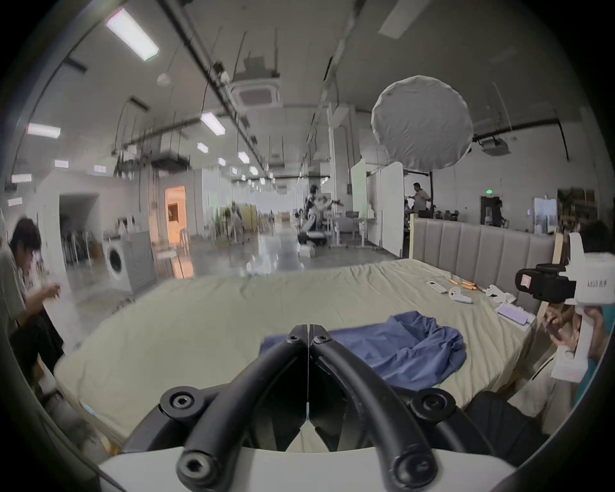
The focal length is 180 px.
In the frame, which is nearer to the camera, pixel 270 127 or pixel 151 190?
pixel 151 190

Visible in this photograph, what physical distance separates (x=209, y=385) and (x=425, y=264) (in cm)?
143.7

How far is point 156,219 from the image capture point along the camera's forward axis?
571.2cm

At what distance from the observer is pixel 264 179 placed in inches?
292.47

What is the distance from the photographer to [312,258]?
349.8 cm

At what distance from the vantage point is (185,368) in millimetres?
367

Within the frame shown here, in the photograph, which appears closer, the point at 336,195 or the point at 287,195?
the point at 336,195

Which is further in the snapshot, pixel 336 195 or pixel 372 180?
pixel 336 195

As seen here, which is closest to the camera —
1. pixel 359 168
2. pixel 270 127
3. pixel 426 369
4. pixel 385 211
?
pixel 426 369

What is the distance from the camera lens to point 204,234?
6328 millimetres

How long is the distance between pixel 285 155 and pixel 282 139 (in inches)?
32.04

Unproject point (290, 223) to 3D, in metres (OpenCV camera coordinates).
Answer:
(-0.720, -0.933, 7.308)

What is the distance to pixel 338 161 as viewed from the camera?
601.9 cm

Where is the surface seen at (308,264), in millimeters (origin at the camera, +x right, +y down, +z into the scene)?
(7, 303, 3129)

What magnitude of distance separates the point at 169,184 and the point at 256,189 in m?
3.82

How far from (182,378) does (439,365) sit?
2.247 feet

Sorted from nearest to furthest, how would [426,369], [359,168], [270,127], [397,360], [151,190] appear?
[426,369]
[397,360]
[359,168]
[151,190]
[270,127]

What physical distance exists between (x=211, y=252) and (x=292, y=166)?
526.1cm

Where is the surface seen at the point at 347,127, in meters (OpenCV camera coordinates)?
(1.472, -4.459, 5.770)

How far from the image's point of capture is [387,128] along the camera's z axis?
1.18 m

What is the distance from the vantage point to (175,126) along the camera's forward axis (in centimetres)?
353.6

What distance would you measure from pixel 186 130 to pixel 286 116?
411.9cm

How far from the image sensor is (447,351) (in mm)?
358
